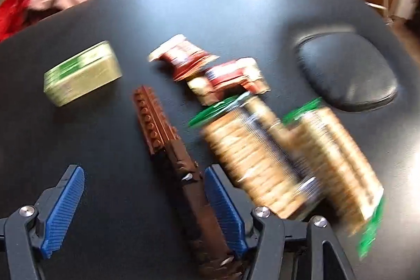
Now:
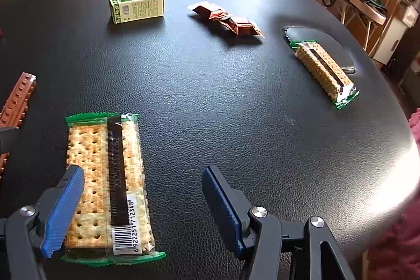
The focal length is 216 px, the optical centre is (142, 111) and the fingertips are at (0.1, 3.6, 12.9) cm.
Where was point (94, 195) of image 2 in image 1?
out of view
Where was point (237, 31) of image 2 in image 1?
[222, 96]
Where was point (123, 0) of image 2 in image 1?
[63, 76]
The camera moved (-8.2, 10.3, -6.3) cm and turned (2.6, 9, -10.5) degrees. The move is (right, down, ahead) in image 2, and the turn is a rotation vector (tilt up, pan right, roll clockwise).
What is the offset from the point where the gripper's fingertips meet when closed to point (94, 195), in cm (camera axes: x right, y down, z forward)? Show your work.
Same point in image 1: out of view, so can't triangulate
Depth ≈ 11.8 cm
Right of the camera ≈ -2.9 cm
Down from the camera ≈ 5.0 cm
From the fingertips = (right, down, depth) - fingertips = (-2.9, 5.0, 11.8) - (0.1, 3.6, 12.9) = (-3.0, 1.4, -1.1) cm
If I closed now, would that point be between the fingertips? maybe
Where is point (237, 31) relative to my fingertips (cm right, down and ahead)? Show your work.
Same point in image 1: (222, 96)
Lens distortion: too large to triangulate
Depth ≈ 23.8 cm
Right of the camera ≈ 12.0 cm
Down from the camera ≈ -10.0 cm
From the fingertips = (right, down, depth) - fingertips = (12.0, -10.0, 23.8) - (0.1, 3.6, 12.9) = (11.9, -13.6, 10.9) cm
If I closed now, would that point be between the fingertips? no
